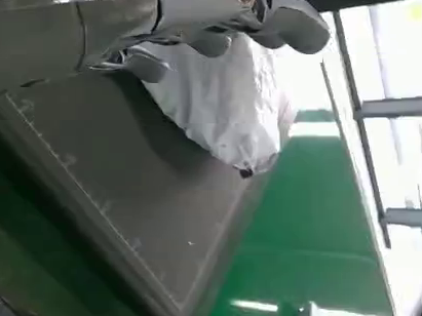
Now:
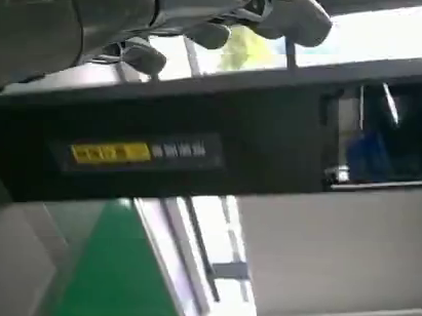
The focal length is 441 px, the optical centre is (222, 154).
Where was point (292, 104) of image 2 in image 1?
out of view
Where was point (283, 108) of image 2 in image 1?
out of view
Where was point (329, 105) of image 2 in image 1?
out of view
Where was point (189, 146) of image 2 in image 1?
out of view
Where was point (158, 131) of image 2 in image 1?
out of view
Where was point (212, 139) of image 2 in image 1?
out of view
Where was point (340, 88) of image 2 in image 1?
out of view
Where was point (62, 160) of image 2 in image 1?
out of view
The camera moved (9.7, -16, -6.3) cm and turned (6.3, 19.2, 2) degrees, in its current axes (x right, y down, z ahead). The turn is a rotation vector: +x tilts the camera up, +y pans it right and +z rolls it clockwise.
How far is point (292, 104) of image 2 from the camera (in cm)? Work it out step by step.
Match in image 1: out of view, so can't triangulate
Depth by eye ≈ 40.4 cm
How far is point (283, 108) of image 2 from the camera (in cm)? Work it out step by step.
Match in image 1: out of view, so can't triangulate
Depth by eye ≈ 40.8 cm
